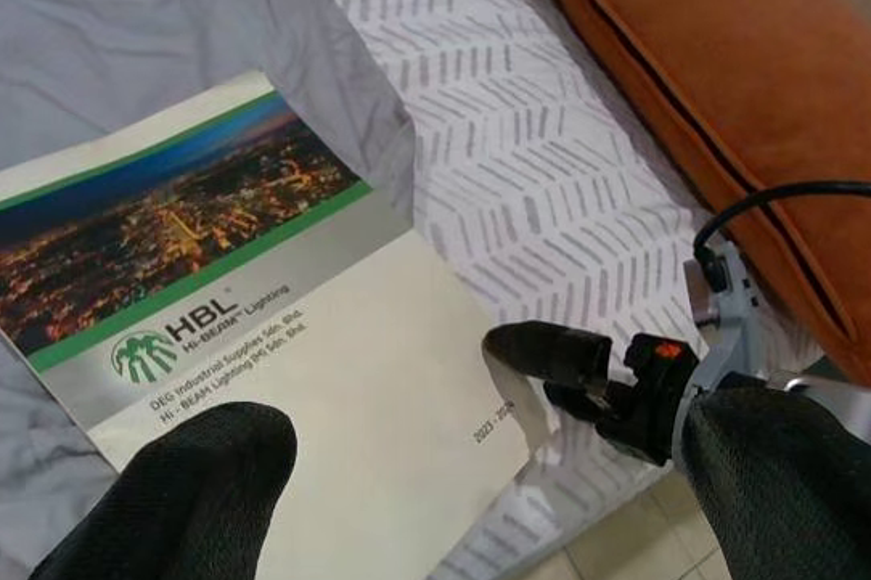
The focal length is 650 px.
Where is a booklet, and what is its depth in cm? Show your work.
Position in the image: (261, 355)
Edge pixels: (89, 143), (440, 558)
Size in pixels = sqrt((440 - 89)**2 + (558 - 143)**2) = 544 px
Physical size ~ 26.9 cm
Depth = focal length * physical size / size in pixels = 650 * 26.9 / 544 = 32.1 cm
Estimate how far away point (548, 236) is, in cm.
44.7
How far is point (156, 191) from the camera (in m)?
0.322
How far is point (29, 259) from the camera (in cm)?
28.5
